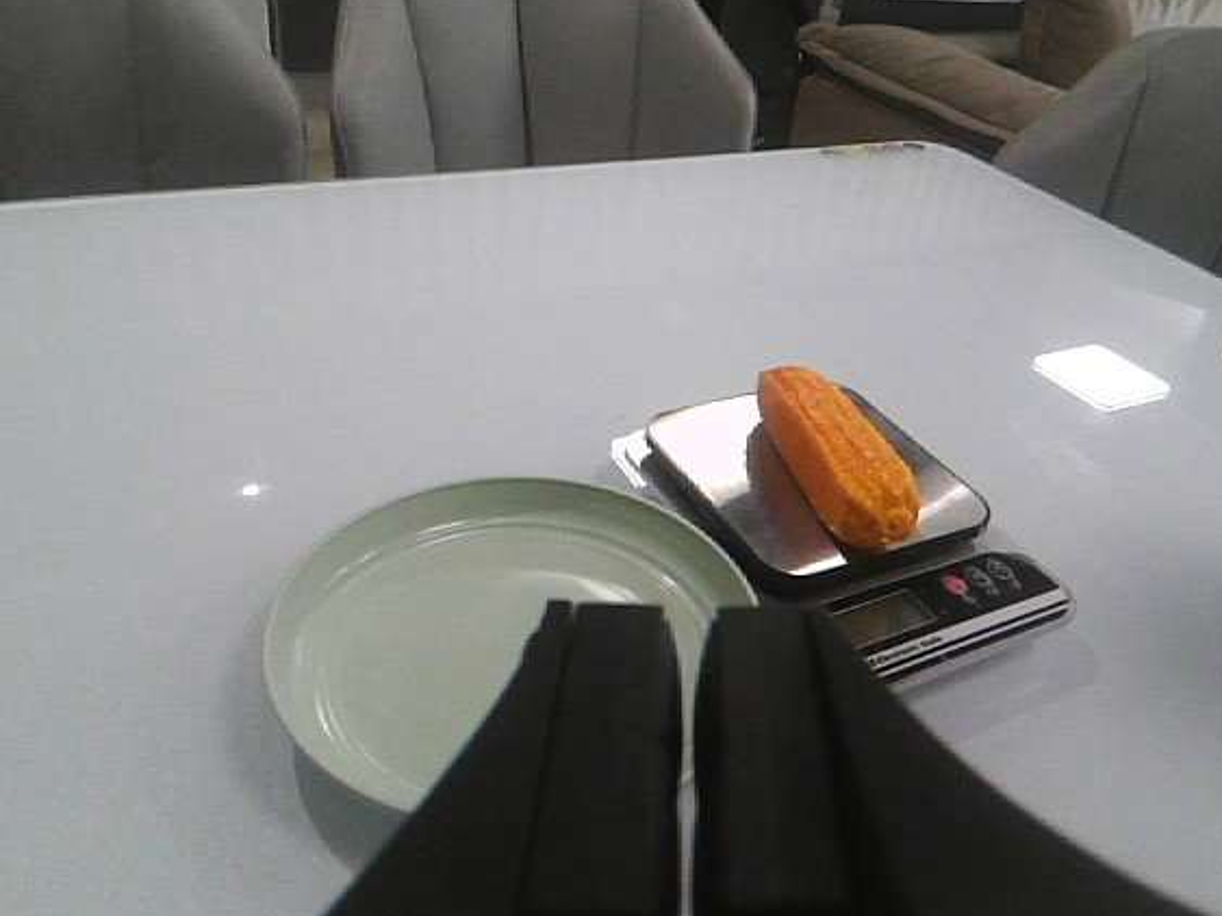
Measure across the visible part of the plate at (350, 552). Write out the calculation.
Actual size ≈ 19.4 cm
Opposite edges: (281, 723), (701, 534)
Size in the image = √((701 - 281)² + (723 - 534)²) = 461 px
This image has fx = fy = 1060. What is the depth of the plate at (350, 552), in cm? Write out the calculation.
Distance = focal length · actual size / size in the image = 1060 · 19.4 / 461 = 44.6 cm
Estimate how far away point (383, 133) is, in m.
1.084
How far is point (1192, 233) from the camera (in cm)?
118.0
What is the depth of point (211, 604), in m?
0.457
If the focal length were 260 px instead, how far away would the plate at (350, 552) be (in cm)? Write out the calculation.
Distance = focal length · actual size / size in the image = 260 · 19.4 / 461 = 10.9 cm
